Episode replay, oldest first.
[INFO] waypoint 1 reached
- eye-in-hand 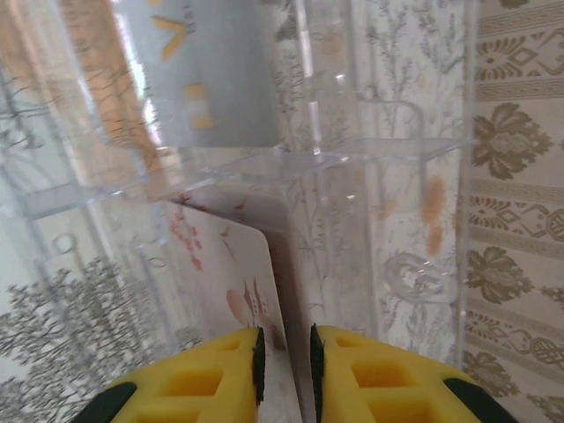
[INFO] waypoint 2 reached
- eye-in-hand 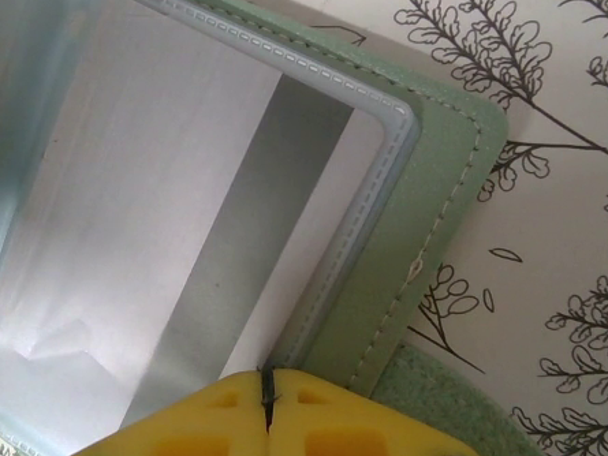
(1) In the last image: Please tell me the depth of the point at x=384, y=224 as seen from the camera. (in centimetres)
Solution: ~8.8 centimeters
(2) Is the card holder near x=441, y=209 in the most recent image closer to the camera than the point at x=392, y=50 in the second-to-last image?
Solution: yes
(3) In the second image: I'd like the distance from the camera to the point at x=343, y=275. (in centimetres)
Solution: ~8.9 centimeters
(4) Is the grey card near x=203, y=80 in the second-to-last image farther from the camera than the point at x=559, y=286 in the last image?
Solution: yes
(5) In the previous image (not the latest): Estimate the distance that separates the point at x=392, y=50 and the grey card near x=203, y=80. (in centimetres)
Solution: ~13.8 centimeters
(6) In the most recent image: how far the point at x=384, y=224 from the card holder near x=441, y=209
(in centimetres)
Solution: ~0.9 centimeters
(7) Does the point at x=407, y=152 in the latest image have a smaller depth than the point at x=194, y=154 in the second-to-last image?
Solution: yes
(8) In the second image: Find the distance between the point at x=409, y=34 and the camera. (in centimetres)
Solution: ~8.8 centimeters
